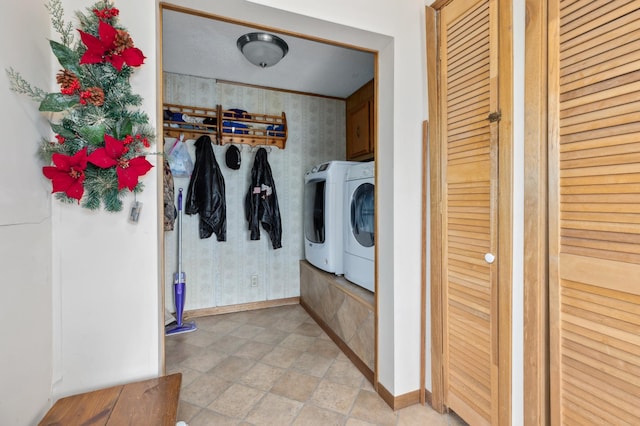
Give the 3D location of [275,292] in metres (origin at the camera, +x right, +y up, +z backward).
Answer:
(-0.49, -0.87, -3.12)

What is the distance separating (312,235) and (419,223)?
54.2 inches

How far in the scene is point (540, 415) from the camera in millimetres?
1052

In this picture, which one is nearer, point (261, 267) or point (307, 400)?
point (307, 400)

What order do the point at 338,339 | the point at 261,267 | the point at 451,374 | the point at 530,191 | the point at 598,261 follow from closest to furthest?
the point at 598,261 → the point at 530,191 → the point at 451,374 → the point at 338,339 → the point at 261,267

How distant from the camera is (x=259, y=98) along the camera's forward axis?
303 cm

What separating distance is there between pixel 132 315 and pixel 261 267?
78.3 inches

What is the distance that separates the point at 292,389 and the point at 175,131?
238cm

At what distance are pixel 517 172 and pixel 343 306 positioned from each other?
1473 mm

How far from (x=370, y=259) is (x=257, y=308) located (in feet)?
5.35

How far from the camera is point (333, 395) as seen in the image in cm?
170

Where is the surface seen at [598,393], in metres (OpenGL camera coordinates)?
(0.87, -0.57, -0.89)

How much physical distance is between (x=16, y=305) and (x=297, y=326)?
6.85 ft

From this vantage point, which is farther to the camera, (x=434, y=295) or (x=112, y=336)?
(x=434, y=295)

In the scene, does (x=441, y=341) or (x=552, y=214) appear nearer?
(x=552, y=214)

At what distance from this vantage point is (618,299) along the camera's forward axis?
0.85m

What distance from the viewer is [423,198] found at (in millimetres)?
1579

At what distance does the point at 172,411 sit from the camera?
0.91m

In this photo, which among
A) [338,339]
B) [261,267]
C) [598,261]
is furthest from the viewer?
[261,267]

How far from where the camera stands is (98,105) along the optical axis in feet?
3.19

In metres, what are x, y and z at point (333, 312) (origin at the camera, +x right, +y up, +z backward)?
(0.11, -0.81, -2.33)

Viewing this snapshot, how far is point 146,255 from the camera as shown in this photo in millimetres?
1104

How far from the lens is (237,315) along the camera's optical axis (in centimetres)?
288
